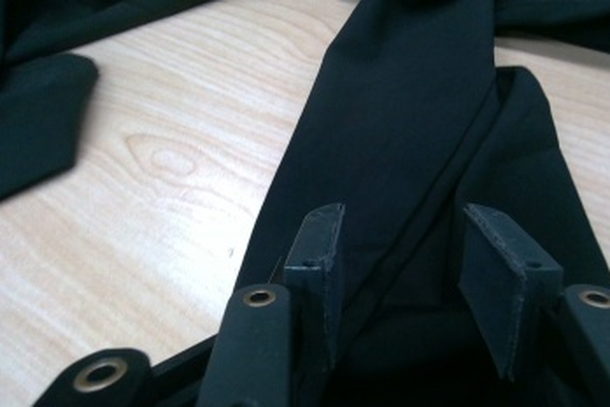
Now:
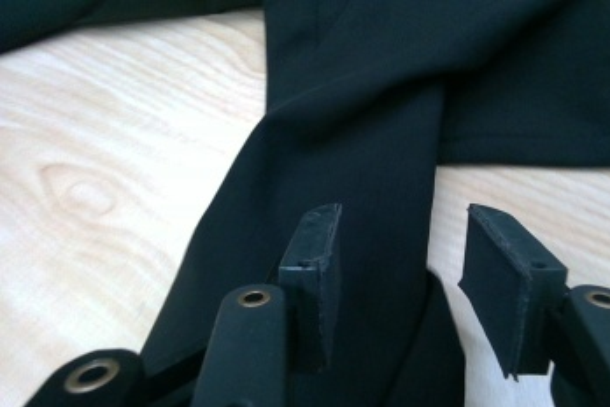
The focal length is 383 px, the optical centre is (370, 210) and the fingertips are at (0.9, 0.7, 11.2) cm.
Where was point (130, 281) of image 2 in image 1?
[217, 230]
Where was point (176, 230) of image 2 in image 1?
[254, 187]
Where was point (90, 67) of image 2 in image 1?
[158, 54]
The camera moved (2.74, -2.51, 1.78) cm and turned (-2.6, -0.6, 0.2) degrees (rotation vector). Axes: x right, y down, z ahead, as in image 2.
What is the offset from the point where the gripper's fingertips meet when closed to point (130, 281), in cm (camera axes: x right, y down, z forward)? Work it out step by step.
Same point in image 1: (217, 230)
Lens distortion: small
Without the rotation = (217, 230) rotated by (2.6, 0.6, -0.2) degrees = (222, 213)
Shift in x = 222 − 130 = 92 px
Pixels from centre = 222 − 370 = -148 px
Depth = (focal length × move right − pixels from centre × move ahead) / shift = (383 × 2.74 − (-148) × 1.78) / 92 = (1049.42 − (-263.44)) / 92 = 1312.86 / 92 = 14.3 cm
Right of the camera = (x − centre x) × depth / focal length = (130 − 370) × 14.3 / 383 = -9.0 cm
Down from the camera = (y − centre y) × depth / focal length = (281 − 210) × 14.3 / 383 = 2.7 cm
From the fingertips = (right, down, depth) − fingertips = (-9.0, 2.7, 14.3) − (0.9, 0.7, 11.2) = (-9.9, 2.0, 3.1) cm
Between the fingers? no
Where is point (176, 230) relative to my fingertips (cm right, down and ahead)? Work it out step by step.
Same point in image 1: (254, 187)
Lens distortion: small
Without the rotation = (254, 187) rotated by (2.6, 0.6, -0.2) degrees = (258, 170)
Shift in x = 258 − 176 = 82 px
Pixels from centre = 258 − 370 = -112 px
Depth = (focal length × move right − pixels from centre × move ahead) / shift = (383 × 2.74 − (-112) × 1.78) / 82 = (1049.42 − (-199.36)) / 82 = 1248.78 / 82 = 15.2 cm
Right of the camera = (x − centre x) × depth / focal length = (176 − 370) × 15.2 / 383 = -7.7 cm
Down from the camera = (y − centre y) × depth / focal length = (230 − 210) × 15.2 / 383 = 0.8 cm
From the fingertips = (right, down, depth) − fingertips = (-7.7, 0.8, 15.2) − (0.9, 0.7, 11.2) = (-8.6, 0.1, 4.0) cm
Between the fingers? no
